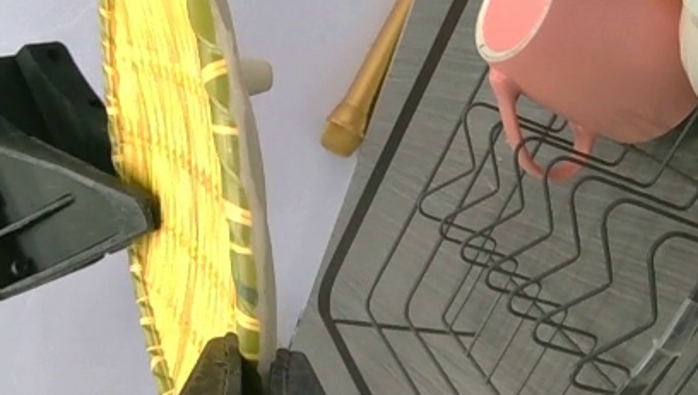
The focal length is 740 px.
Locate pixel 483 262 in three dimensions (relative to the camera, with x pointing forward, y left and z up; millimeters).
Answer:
(540, -94, -48)

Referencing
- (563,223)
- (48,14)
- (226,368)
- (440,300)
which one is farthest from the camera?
(48,14)

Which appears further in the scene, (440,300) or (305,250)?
(305,250)

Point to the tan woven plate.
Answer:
(187, 117)

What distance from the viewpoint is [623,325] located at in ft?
1.425

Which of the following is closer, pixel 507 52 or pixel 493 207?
pixel 507 52

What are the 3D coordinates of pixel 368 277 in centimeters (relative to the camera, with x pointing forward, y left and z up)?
(71.7, -1.7, -7.9)

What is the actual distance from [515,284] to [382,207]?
228 millimetres

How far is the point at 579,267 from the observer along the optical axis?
478 mm

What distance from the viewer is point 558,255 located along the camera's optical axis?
1.634 ft

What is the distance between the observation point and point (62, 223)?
10.59 inches

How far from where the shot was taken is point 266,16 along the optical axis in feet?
2.701

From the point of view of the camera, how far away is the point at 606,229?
44.8 cm

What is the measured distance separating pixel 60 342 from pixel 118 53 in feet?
2.181

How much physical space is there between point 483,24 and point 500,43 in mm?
24

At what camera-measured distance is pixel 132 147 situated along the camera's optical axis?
0.827 feet

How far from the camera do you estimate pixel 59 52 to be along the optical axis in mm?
334

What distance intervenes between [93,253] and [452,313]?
0.370m
